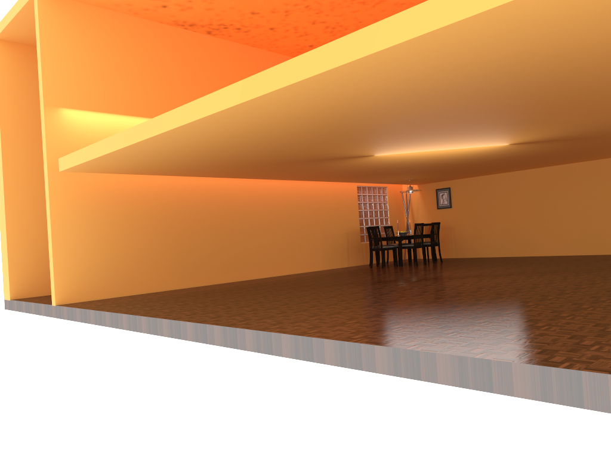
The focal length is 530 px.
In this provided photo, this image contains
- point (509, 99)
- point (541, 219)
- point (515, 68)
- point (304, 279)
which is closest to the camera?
point (515, 68)

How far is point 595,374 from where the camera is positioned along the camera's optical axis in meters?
2.29

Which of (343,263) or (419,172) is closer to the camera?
(419,172)

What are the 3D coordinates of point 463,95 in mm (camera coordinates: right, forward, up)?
(1254, 4206, 1065)

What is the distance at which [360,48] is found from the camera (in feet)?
10.3

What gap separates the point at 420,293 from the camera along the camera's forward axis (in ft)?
18.4

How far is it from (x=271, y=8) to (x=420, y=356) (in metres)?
6.65

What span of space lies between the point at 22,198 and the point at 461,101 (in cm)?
729

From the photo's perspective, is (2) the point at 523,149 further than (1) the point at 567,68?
Yes

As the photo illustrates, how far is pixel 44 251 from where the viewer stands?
882 centimetres

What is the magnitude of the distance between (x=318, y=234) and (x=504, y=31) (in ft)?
25.4

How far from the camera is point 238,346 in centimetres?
413

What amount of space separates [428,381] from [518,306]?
1.71 m

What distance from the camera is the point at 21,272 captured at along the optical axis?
8.56m

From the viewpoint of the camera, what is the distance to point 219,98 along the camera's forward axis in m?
4.19

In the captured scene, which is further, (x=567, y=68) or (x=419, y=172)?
(x=419, y=172)

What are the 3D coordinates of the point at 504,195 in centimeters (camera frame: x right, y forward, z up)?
(406, 1080, 68)

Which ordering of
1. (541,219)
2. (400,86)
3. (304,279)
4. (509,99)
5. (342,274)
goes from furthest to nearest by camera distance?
(541,219)
(342,274)
(304,279)
(509,99)
(400,86)

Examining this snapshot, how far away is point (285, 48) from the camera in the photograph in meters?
9.77

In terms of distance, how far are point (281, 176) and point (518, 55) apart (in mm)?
5804

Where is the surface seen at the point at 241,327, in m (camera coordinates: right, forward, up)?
(-0.50, 4.16, -0.77)

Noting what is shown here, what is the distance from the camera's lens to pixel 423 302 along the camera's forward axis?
16.1 feet

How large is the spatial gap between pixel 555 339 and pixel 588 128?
4100 millimetres
